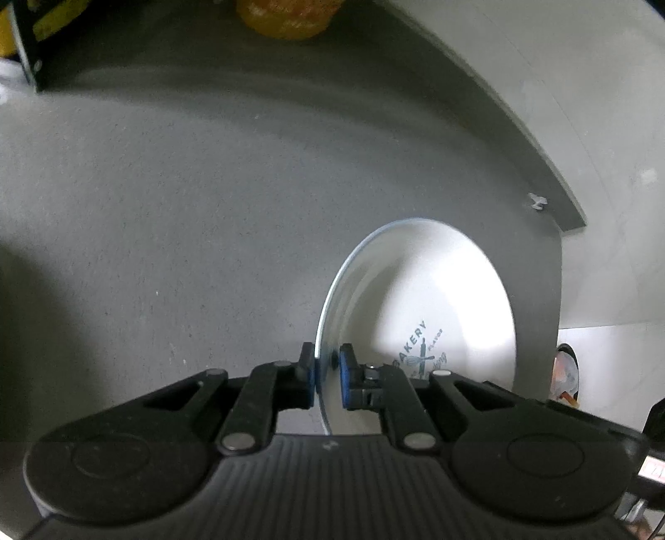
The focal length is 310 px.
The spot at (166, 208) is how far from the camera in inches?
approx. 5.6 inches

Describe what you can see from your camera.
A black two-fingered gripper is at the rim of a white dish with printed lettering, on a grey surface. An orange object and part of a dark frame with something yellow are at the top edge. A pale, glossy tiled area lies beyond the surface on the right.

What's the depth to the spot at pixel (165, 268) in inches?
approx. 5.5 inches

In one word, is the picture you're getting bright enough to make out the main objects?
Yes

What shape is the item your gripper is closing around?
It is round with a raised rim, though it looks oval from this angle.

